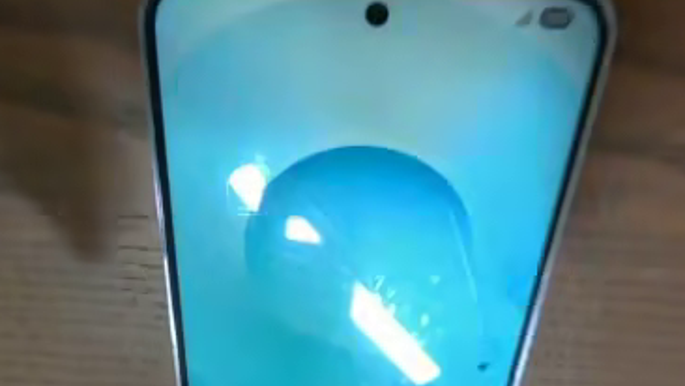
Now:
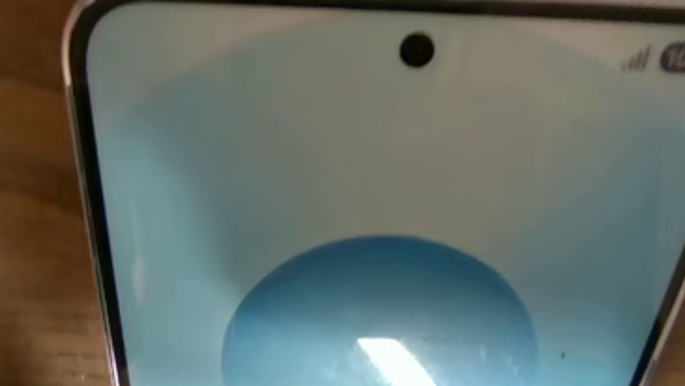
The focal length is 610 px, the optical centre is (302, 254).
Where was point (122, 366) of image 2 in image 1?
[171, 245]
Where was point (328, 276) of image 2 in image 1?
[322, 177]
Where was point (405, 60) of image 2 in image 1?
[369, 21]
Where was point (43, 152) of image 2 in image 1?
[119, 91]
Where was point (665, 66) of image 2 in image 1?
[543, 23]
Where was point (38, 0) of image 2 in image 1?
out of view
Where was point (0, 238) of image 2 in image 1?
[85, 156]
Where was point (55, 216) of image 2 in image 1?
[125, 139]
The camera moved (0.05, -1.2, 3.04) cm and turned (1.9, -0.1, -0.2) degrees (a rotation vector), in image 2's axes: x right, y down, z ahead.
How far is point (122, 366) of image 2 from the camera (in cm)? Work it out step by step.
Same point in image 1: (171, 245)
Lens distortion: small
Without the rotation = (171, 245) rotated by (-1.9, 0.1, 0.2) degrees = (172, 265)
Disparity in y = 265 − 366 = -101 px
Pixels from centre = 265 − 254 = 11 px
Depth = (focal length × move down − pixels from centre × move ahead) / disparity = (610 × (-1.2) − 11 × 3.04) / (-101) = (-732 − 33.44) / (-101) = -765.44 / (-101) = 7.6 cm
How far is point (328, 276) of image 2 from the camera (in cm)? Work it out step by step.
Same point in image 1: (322, 177)
Lens distortion: small
Without the rotation = (322, 177) rotated by (-1.9, 0.1, 0.2) degrees = (323, 198)
Disparity in y = 198 − 276 = -78 px
Pixels from centre = 198 − 254 = -56 px
Depth = (focal length × move down − pixels from centre × move ahead) / disparity = (610 × (-1.2) − (-56) × 3.04) / (-78) = (-732 − (-170.24)) / (-78) = -561.76 / (-78) = 7.2 cm
